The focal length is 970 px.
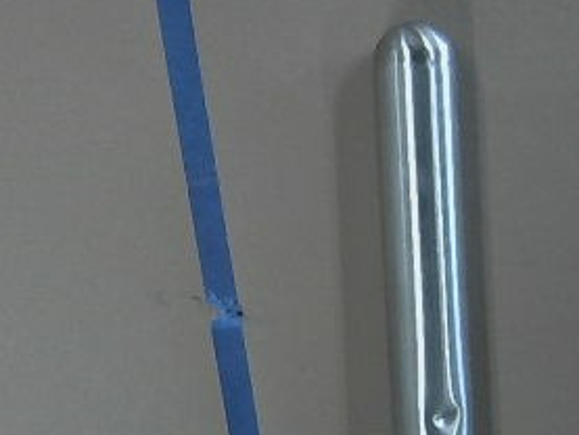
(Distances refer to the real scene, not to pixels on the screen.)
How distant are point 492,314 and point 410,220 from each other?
4.8 cm

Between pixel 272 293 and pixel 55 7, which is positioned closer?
pixel 55 7

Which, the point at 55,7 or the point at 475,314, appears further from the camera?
the point at 475,314

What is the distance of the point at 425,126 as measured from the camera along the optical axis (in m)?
0.295

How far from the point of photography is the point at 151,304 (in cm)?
30.7

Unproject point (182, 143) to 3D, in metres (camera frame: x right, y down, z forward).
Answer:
(-0.033, -0.023, 0.301)

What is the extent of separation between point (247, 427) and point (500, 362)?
0.281ft

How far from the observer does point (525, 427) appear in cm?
32.8

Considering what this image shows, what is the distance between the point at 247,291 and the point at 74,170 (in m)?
0.067

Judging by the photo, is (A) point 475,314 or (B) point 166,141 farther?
(A) point 475,314

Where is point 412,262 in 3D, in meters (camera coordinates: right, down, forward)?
(0.038, 0.014, 0.300)

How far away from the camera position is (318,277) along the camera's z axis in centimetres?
31.2

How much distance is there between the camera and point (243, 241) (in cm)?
30.7

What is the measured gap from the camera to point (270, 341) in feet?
1.028

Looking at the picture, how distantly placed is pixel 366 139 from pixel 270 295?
5.8 cm

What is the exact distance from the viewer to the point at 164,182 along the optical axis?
0.302 metres

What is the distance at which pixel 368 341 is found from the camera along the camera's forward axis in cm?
31.7

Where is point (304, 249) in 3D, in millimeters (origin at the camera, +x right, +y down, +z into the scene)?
(5, 10, 310)

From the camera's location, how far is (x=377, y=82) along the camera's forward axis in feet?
0.979

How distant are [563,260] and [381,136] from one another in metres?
0.075
